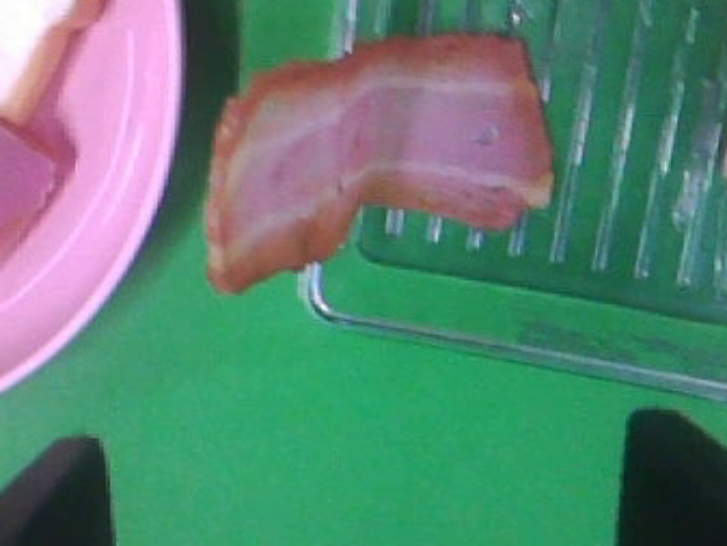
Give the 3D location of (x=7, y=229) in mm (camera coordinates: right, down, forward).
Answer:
(-95, -12, 288)

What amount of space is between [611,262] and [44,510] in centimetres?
21.3

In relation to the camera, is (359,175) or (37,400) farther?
(37,400)

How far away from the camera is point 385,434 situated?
1.003 ft

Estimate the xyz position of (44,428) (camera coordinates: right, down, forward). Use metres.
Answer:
(-0.093, 0.045, 0.315)

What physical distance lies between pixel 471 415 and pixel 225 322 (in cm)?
7.3

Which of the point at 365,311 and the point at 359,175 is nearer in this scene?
the point at 359,175

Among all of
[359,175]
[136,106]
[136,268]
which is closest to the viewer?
[359,175]

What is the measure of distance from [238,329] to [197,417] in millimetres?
29

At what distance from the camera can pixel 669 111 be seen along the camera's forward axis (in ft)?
0.92

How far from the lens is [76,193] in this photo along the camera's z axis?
293 millimetres

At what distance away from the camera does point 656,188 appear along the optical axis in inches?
11.11

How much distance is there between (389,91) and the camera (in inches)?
10.37

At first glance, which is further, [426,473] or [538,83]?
[426,473]

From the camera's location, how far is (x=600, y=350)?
0.29m

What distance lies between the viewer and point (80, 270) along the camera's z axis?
0.28m

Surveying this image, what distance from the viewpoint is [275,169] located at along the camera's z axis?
0.693ft

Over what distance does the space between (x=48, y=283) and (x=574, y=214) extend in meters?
0.14

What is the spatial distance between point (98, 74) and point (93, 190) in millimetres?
32

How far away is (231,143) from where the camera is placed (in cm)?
19.4

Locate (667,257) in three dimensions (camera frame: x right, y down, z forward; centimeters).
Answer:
(8.0, -0.4, 28.6)

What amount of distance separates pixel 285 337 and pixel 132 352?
44mm

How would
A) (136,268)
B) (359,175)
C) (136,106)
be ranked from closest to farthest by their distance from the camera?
(359,175), (136,106), (136,268)
